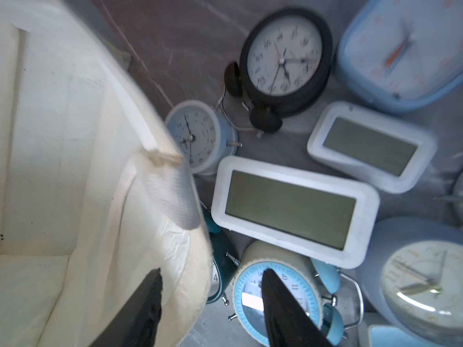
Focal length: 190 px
A stop to keep the white digital clock near (294,207) from being shoved away by the gripper should go on which side of the white digital clock near (294,207), right or left, in the camera's view?

right

A horizontal line sweeps down the photo from the top edge. Which of the white digital clock near (294,207) or the blue twin-bell alarm clock near (246,288) does it touch first?

the white digital clock

With y measured upward from the image's bottom edge, which of the white digital clock near (294,207) or the blue twin-bell alarm clock near (246,288) comes first when sorting by y descending?

the white digital clock

